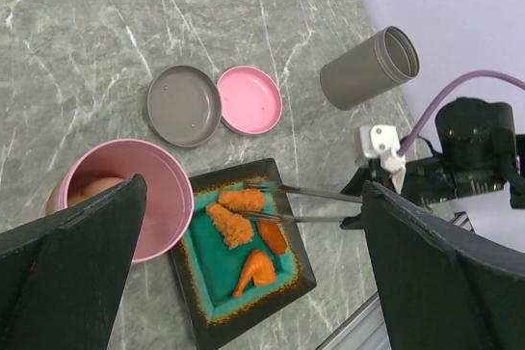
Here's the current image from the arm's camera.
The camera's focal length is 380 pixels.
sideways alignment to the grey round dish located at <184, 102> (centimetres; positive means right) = -11.5
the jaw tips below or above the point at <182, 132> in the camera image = below
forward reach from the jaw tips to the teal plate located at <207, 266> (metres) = 0.104
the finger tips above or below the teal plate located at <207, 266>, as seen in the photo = above
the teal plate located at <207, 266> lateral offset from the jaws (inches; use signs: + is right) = -2.9
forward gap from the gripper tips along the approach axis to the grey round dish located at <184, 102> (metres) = 0.300
